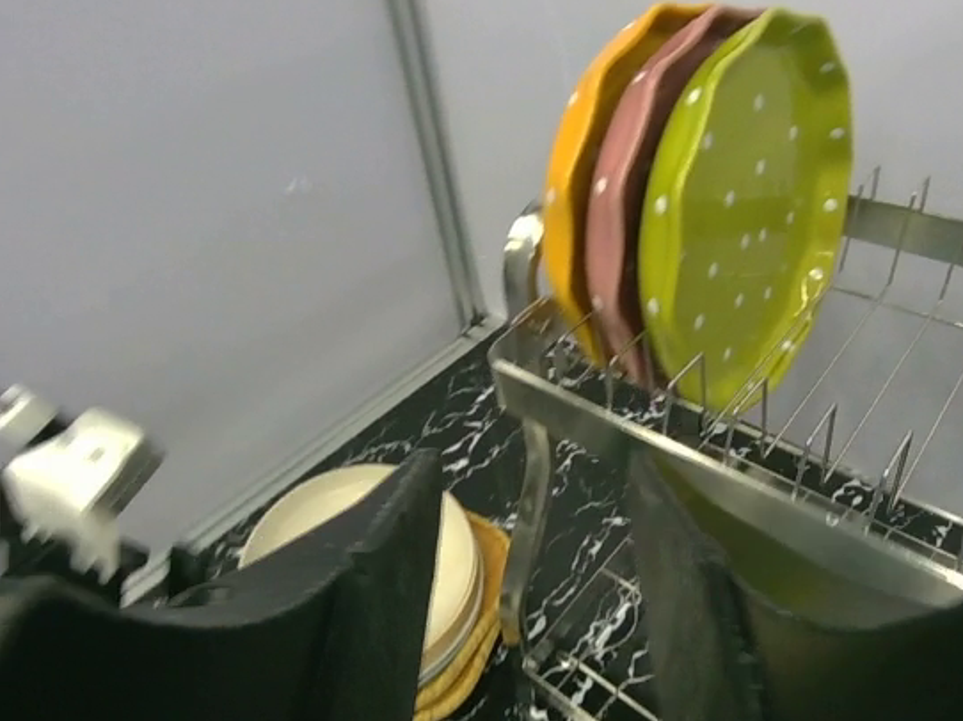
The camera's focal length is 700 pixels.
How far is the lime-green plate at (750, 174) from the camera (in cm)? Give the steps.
Actual size ≈ 18.1 cm
Edges: (705, 403), (784, 12)
Size in pixels = √((784 - 705)² + (403 - 12)²) = 399 px
Depth = focal length × actual size / size in pixels = 700 × 18.1 / 399 = 31.8 cm
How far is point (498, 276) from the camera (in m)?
0.964
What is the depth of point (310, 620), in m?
0.067
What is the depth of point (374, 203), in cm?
84.3
